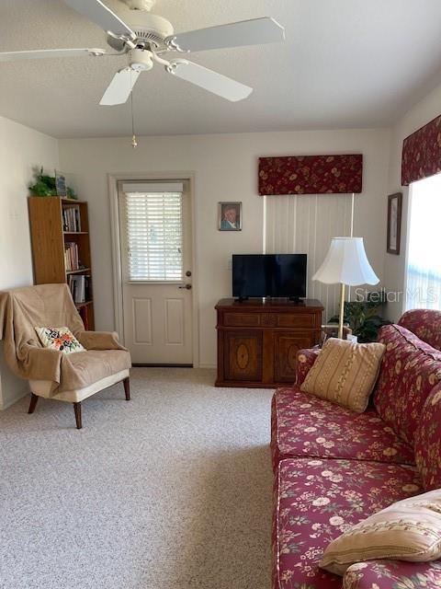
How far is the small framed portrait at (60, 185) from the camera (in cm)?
392.6
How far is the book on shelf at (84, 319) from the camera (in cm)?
429.3
